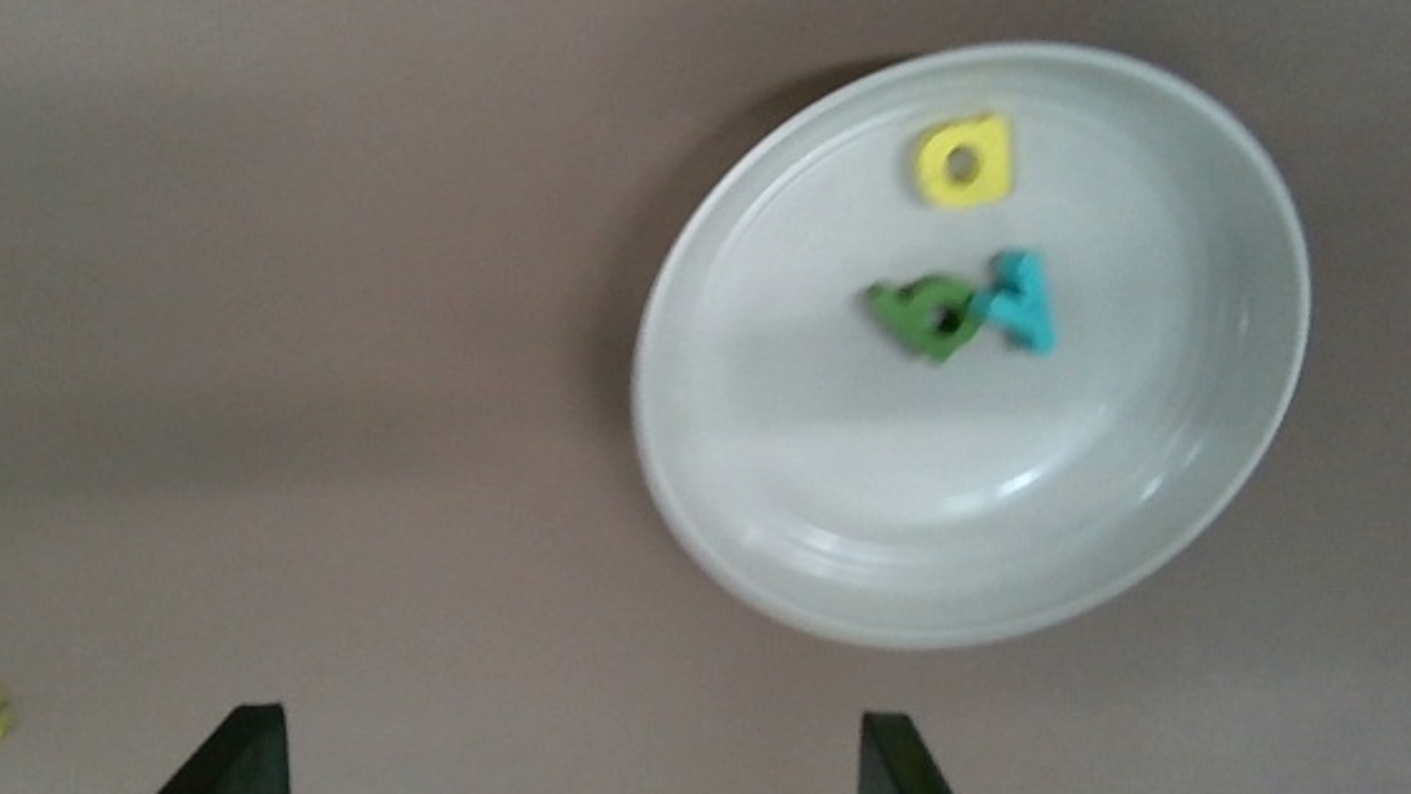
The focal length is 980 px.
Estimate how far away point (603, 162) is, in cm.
28.6
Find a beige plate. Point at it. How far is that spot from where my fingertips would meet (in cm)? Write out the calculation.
Where the fingertips would meet: pixel (582, 732), depth: about 16.4 cm
Beige plate: pixel (1143, 501), depth: about 32.4 cm
Ahead = object depth - fingertip depth = 32.4 - 16.4 = 16.0 cm
Right of the fingertips: about 17.8 cm
Down from the fingertips: about -1.8 cm
Distance = sqrt(ahead^2 + right^2 + down^2) = sqrt(16.0^2 + 17.8^2 + (-1.8)^2) = 24.0 cm
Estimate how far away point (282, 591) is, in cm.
36.1
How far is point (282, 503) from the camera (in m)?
0.343
